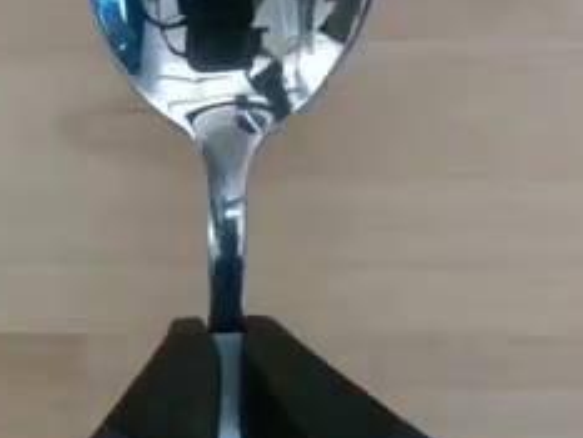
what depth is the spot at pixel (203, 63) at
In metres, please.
~0.094 metres
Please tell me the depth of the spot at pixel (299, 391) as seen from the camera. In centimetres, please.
~8.1 centimetres
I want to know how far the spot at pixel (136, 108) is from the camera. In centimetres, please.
~12.6 centimetres
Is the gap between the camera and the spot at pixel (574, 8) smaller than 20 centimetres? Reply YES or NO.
YES
